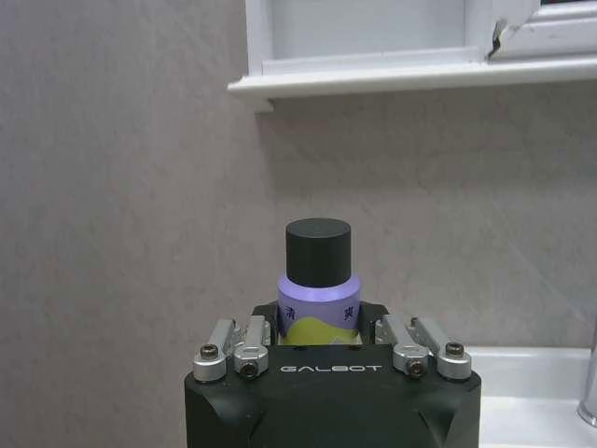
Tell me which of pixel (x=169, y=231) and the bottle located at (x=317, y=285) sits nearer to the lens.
bottle located at (x=317, y=285)
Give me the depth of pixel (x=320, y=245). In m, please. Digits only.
0.175
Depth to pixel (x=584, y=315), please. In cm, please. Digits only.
53.6
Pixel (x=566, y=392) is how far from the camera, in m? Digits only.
0.519
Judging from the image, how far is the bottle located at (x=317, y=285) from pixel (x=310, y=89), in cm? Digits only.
31.4
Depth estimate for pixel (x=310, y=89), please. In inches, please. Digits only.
16.9
